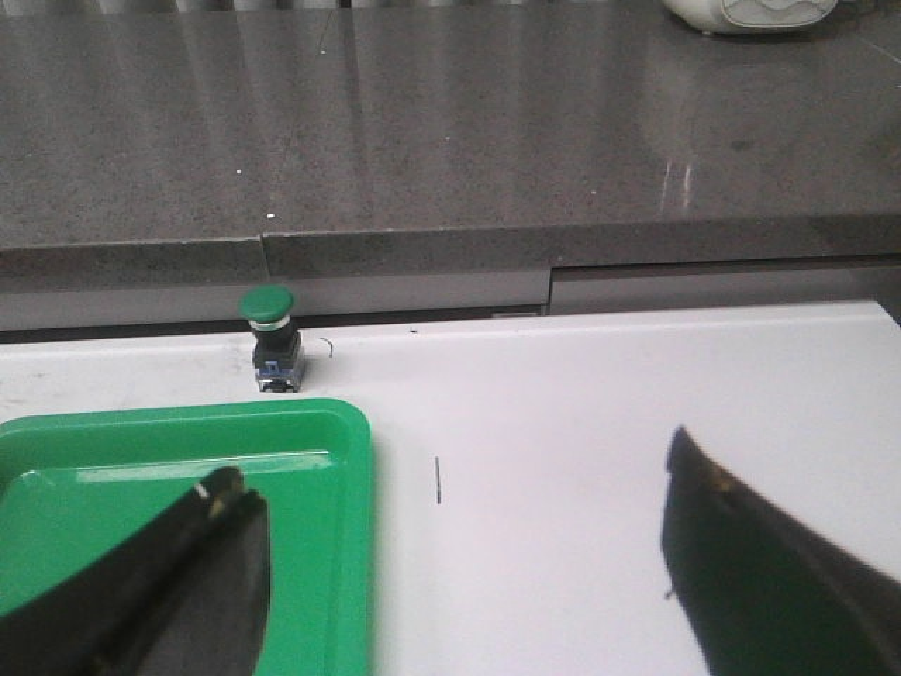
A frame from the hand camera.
[request] The distance from the gripper fingertips to the green button at pixel (268, 303) is what, in inches? Tell me briefly.
[reply] About 15.7 inches straight-line.
